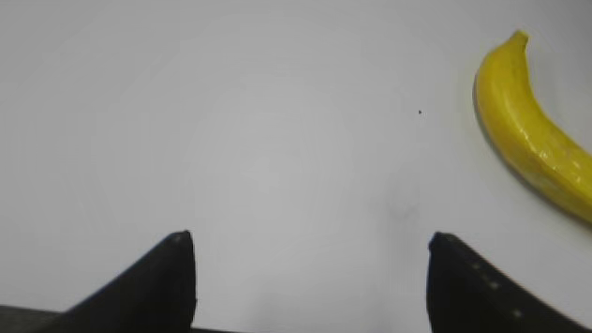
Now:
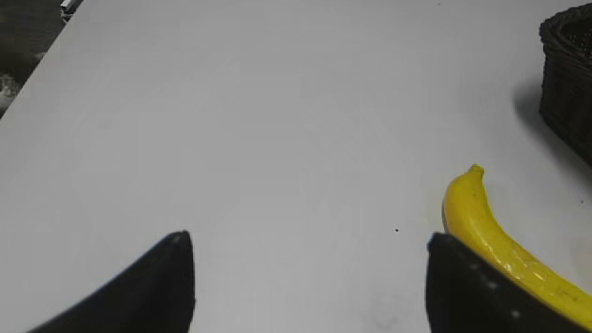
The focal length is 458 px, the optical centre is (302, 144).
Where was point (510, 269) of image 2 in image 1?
[545, 158]
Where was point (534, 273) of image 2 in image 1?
[572, 162]
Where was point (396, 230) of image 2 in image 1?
[419, 112]
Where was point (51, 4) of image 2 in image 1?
out of view
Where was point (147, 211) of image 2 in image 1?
[144, 98]
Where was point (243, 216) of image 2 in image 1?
[248, 101]
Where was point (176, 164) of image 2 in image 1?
[171, 42]
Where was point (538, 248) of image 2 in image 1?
[579, 128]
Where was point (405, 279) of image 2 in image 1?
[425, 167]
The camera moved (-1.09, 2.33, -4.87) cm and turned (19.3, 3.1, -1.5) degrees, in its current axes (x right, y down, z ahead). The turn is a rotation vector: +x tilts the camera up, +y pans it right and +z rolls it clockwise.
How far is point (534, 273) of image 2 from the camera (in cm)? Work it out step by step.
Match in image 1: (572, 162)
Lens distortion: small
With the camera's turn undone = (572, 162) rotated by (-19.3, -3.1, 1.5) degrees = (556, 329)
Parallax in y = 329 - 273 = 56 px
Pixels from centre = 329 - 144 = 185 px
Depth = (focal length × move down - pixels from centre × move ahead) / parallax = (458 × 2.33 - 185 × (-4.87)) / 56 = (1067.14 - (-900.95)) / 56 = 1968.09 / 56 = 35.1 cm
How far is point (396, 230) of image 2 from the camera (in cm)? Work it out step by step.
Match in image 1: (419, 112)
Lens distortion: small
With the camera's turn undone = (419, 112) rotated by (-19.3, -3.1, 1.5) degrees = (395, 272)
Parallax in y = 272 - 230 = 42 px
Pixels from centre = 272 - 144 = 128 px
Depth = (focal length × move down - pixels from centre × move ahead) / parallax = (458 × 2.33 - 128 × (-4.87)) / 42 = (1067.14 - (-623.36)) / 42 = 1690.5 / 42 = 40.2 cm
